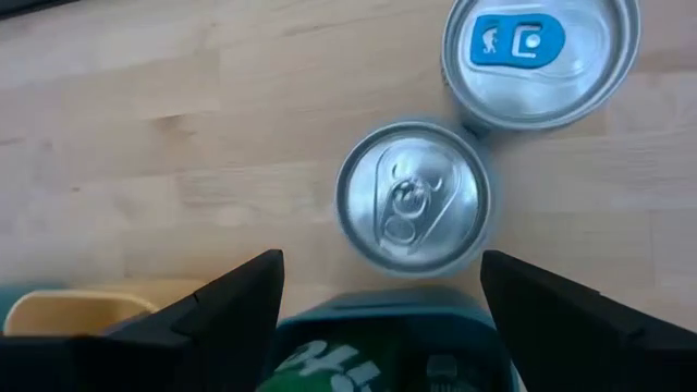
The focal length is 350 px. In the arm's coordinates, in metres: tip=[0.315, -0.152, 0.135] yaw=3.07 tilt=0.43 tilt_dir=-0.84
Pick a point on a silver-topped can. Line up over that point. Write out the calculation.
Silver-topped can: pixel (414, 198)
Where the gripper would land: (394, 247)
Gap right in the image ≈ 0.007 m
Gap up in the image ≈ 0.018 m
Image right, in the arm's axes = (cos(yaw), sin(yaw)) = (cos(3.07), sin(3.07)) = (-0.997, 0.072)
Image up, in the arm's axes = (-sin(yaw), cos(yaw)) = (-0.072, -0.997)
Move = gap right * image right + gap up * image up = 0.007 * (-0.997, 0.072) + 0.018 * (-0.072, -0.997) = (-0.008, -0.017) m
Goal = tip + move = (0.315, -0.152) + (-0.008, -0.017) = (0.307, -0.169) m
Distance to move = sqrt((-0.008)^2 + (-0.017)^2) = 0.019 m
Lined up before the move (within 0.02 m)? 0.019 < 0.02, so yes
